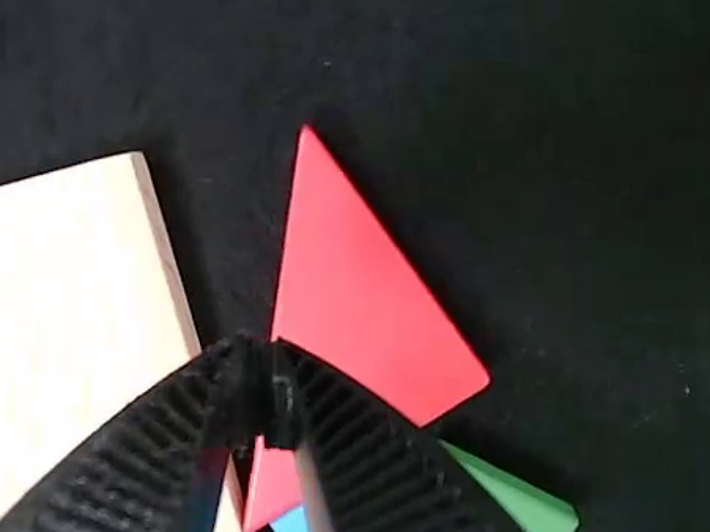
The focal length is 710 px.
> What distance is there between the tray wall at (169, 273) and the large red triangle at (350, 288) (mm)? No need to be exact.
43 mm
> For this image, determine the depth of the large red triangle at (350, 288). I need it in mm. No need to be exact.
155 mm
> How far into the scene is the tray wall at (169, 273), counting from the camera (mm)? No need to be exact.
163 mm
